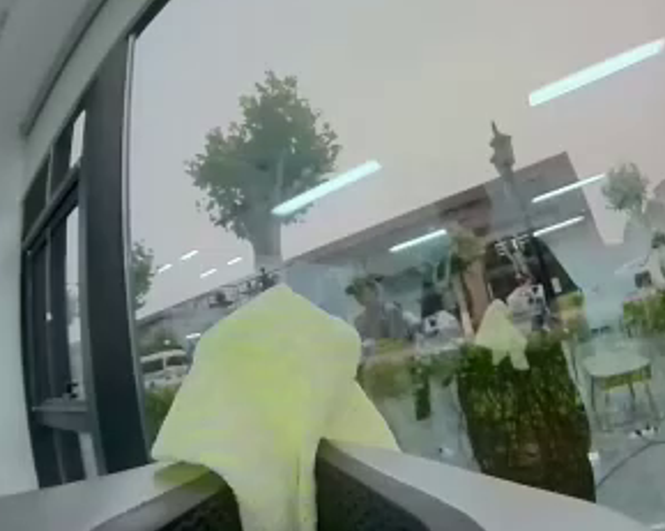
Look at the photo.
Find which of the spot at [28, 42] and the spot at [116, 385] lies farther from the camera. The spot at [28, 42]
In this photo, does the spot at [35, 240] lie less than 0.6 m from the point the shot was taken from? No
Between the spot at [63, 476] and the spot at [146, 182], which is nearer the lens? The spot at [146, 182]
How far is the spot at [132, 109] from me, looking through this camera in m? 1.056 m
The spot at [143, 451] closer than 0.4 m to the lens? No
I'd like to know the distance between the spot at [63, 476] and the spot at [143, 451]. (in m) 0.892 m
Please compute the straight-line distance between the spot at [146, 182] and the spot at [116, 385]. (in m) 0.608 m
